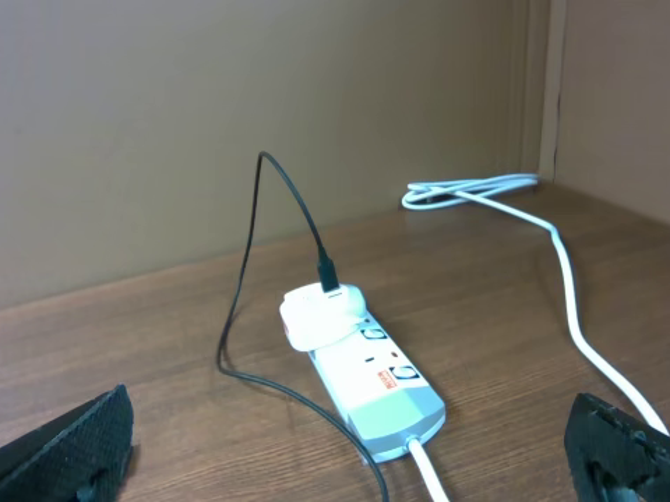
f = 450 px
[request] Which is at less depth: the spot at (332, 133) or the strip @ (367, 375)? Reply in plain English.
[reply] Checking the spot at (332, 133) against the strip @ (367, 375), the one with less depth is the strip @ (367, 375).
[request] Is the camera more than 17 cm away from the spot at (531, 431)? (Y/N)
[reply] Y.
